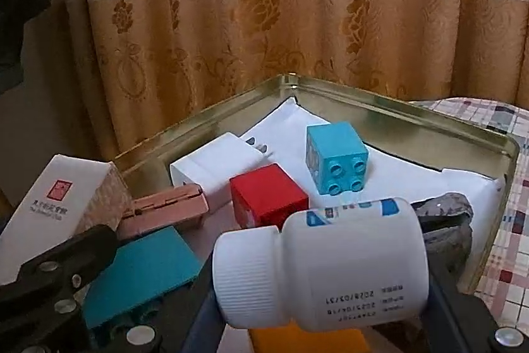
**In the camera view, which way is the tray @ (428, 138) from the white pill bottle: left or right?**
Right

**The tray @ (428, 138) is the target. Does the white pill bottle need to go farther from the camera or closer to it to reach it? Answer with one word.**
Farther

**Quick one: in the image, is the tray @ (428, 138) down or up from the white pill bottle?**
Up

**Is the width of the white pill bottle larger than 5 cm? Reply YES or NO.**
NO

